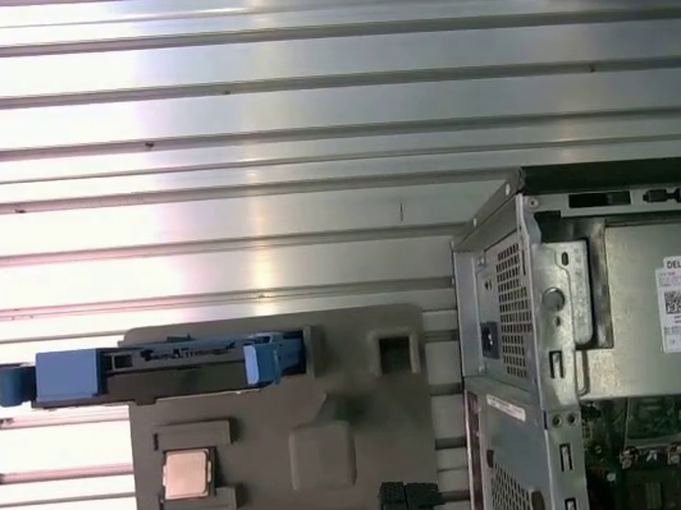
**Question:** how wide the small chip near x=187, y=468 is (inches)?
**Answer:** around 1.3 in

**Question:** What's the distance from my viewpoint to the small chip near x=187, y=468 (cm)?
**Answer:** around 35.5 cm

